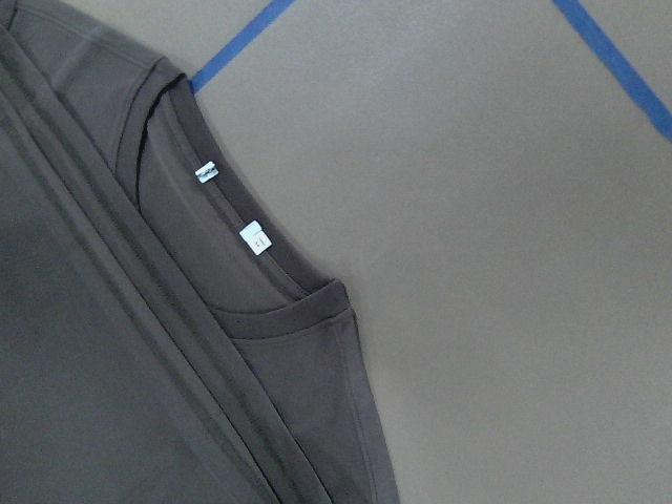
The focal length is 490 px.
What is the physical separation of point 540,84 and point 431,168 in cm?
7.2

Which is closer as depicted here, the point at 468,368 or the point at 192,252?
the point at 468,368

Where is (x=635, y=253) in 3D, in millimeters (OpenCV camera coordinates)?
(156, 2, 253)

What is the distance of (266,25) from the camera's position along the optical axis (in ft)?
0.982

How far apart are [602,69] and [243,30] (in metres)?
0.208

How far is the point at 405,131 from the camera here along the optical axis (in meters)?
0.281

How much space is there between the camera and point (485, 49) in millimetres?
269

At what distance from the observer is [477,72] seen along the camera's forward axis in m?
0.270

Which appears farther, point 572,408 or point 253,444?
point 253,444

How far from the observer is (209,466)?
1.055 ft

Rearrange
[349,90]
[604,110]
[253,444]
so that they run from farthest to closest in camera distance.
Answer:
[253,444]
[349,90]
[604,110]

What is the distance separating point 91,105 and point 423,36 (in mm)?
223

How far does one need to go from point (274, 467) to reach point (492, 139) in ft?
0.787

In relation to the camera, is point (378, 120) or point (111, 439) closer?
point (378, 120)

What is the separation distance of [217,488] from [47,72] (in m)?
0.307

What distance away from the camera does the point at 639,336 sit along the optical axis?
0.254m

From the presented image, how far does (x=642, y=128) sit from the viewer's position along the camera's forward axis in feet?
0.820

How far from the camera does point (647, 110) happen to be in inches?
9.80

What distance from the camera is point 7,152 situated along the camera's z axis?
0.349 metres

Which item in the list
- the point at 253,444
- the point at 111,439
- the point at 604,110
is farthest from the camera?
the point at 111,439

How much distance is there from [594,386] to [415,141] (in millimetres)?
166

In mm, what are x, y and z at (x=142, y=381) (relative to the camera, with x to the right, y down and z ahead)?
(-134, 90, 333)

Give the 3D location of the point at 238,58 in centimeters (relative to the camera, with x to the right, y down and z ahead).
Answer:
(-6.2, -12.1, 30.5)
